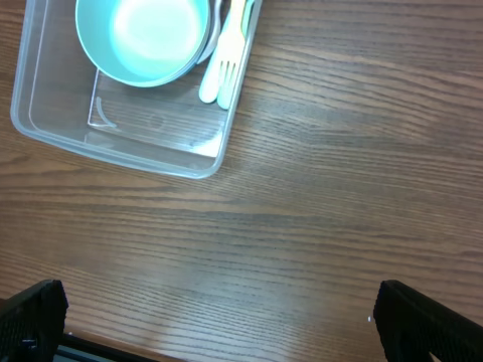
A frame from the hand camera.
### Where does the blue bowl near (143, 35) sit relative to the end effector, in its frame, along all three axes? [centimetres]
7.5 to the left; 6.7 up; 29.0 forward

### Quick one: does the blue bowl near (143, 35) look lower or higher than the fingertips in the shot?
higher

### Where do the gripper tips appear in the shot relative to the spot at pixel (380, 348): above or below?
above

